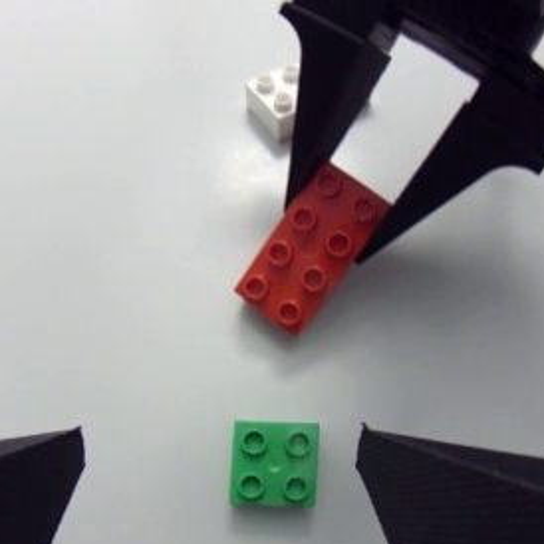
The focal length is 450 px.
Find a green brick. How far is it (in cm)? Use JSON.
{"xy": [274, 463], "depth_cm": 15.5}
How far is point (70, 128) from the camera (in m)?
0.23
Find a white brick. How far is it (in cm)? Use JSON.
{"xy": [272, 96], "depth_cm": 20.5}
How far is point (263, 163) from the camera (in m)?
0.21
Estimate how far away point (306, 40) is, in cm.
12.2
